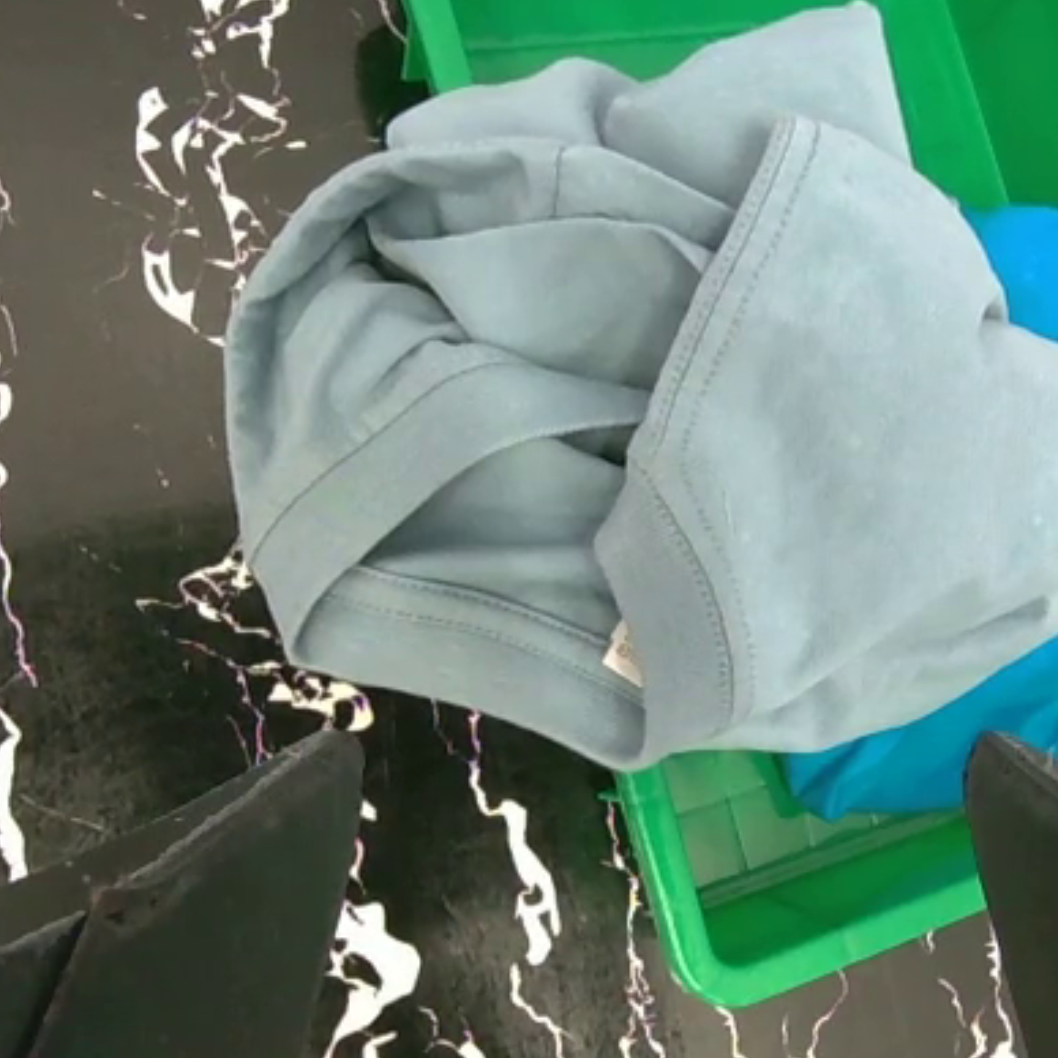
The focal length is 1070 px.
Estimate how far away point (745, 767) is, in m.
0.370
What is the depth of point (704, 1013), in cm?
35.5
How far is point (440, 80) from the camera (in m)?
0.304
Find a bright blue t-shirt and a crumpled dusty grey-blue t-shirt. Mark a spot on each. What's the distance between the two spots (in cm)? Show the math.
Bright blue t-shirt: pixel (1029, 696), depth ≈ 37.6 cm
Crumpled dusty grey-blue t-shirt: pixel (715, 421), depth ≈ 24.0 cm
Gap in the image plane ≈ 13.6 cm
Depth gap = 37.6 - 24.0 = 13.6 cm
Distance = √(gap in the image plane² + depth gap²) = √(13.6² + 13.6²) = 19.2 cm
